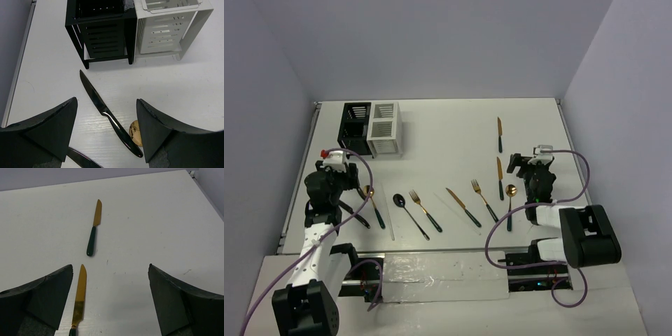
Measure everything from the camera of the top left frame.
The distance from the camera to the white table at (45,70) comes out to 0.329m.
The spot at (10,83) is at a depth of 0.341m.
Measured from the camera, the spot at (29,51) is 0.357m away.
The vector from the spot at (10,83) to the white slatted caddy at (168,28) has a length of 0.379m.
